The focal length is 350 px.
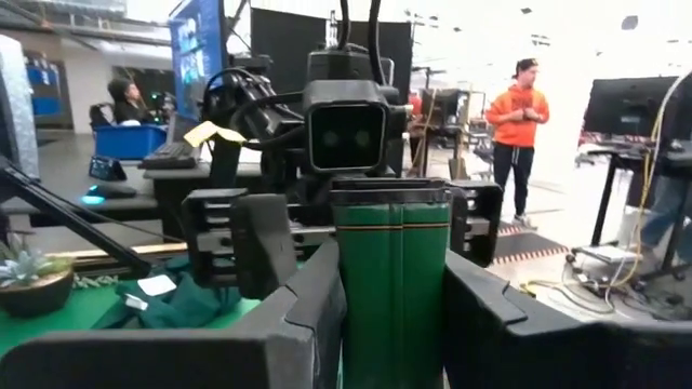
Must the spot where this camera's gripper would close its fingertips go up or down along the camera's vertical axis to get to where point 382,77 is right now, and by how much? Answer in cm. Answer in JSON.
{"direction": "up", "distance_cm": 10.6}

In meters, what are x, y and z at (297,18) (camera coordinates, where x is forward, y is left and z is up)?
(1.907, 0.295, 0.968)

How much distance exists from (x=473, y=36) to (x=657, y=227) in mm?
3305

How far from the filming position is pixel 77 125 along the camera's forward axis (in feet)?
15.27

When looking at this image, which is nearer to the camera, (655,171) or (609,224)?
(655,171)

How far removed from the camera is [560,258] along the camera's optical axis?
120.06 inches

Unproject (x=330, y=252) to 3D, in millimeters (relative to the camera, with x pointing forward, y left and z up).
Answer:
(97, 6, -16)

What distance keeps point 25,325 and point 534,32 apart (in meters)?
5.76

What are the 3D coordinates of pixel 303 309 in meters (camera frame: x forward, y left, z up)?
(0.068, 0.009, -0.022)

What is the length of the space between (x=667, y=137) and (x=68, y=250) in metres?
3.13

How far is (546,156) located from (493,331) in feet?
19.38

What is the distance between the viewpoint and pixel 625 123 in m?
2.55

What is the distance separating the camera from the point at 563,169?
499.1cm

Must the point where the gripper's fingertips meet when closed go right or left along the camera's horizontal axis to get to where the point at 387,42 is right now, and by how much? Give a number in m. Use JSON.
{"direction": "right", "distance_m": 0.197}

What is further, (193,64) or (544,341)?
(193,64)

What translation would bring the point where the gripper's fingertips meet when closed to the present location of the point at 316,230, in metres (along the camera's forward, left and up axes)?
(0.097, 0.031, -0.002)

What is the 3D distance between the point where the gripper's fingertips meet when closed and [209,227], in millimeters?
120

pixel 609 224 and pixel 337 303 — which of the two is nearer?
pixel 337 303

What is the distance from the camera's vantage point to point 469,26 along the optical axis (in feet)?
15.48

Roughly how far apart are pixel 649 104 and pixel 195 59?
2852mm

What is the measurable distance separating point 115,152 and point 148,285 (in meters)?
2.27

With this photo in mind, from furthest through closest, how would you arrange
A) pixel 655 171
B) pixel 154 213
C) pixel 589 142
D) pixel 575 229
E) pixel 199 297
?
pixel 575 229 → pixel 589 142 → pixel 655 171 → pixel 154 213 → pixel 199 297

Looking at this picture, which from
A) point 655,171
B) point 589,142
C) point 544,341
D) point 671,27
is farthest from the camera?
point 671,27

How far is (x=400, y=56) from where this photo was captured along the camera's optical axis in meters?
2.08

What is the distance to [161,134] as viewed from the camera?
2.47m

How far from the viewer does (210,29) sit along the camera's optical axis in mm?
1062

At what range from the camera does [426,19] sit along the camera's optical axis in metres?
4.64
